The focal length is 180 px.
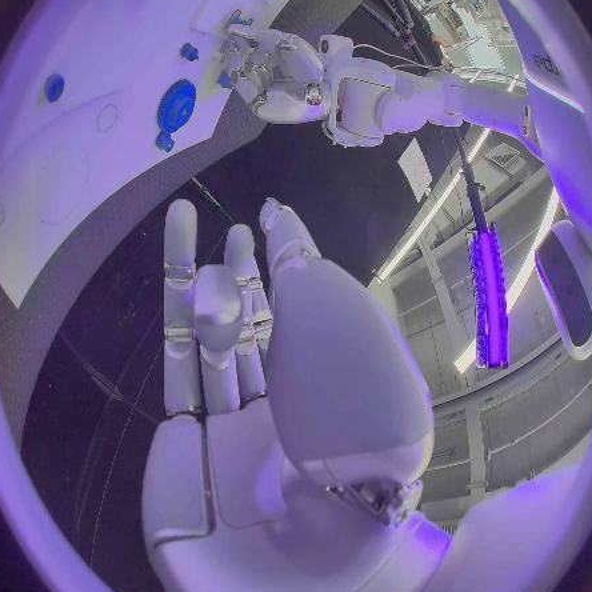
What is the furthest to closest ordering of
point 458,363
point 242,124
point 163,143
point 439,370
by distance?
point 439,370 → point 458,363 → point 242,124 → point 163,143

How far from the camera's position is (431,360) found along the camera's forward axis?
2181 mm

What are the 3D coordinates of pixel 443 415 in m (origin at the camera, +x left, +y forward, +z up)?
(-1.437, 1.274, -0.967)

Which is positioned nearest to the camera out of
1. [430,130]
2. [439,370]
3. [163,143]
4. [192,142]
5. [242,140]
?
[163,143]

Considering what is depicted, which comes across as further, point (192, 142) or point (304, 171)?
point (304, 171)

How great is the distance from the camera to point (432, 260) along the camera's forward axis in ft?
7.071

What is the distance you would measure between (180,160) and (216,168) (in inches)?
31.14

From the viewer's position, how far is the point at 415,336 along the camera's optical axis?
2497 mm

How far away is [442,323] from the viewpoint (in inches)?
86.41

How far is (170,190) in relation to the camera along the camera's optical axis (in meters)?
0.292

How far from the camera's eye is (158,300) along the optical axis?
646mm

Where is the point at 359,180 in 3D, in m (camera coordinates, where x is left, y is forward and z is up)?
(-0.401, 1.006, 0.585)

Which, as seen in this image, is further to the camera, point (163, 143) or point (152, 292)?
point (152, 292)

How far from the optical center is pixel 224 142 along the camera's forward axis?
39.1 cm

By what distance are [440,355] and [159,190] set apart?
3.117 meters

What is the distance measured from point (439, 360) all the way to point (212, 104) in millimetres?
3083

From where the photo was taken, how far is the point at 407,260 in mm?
2931

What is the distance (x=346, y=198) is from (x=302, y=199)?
0.284 meters

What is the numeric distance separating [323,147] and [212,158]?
0.761 metres

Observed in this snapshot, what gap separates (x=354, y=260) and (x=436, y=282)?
1651mm

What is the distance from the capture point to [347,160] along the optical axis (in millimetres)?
952

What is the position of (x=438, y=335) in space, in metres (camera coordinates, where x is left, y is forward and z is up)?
(-2.147, 2.205, -0.505)

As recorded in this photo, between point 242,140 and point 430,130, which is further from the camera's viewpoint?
point 430,130
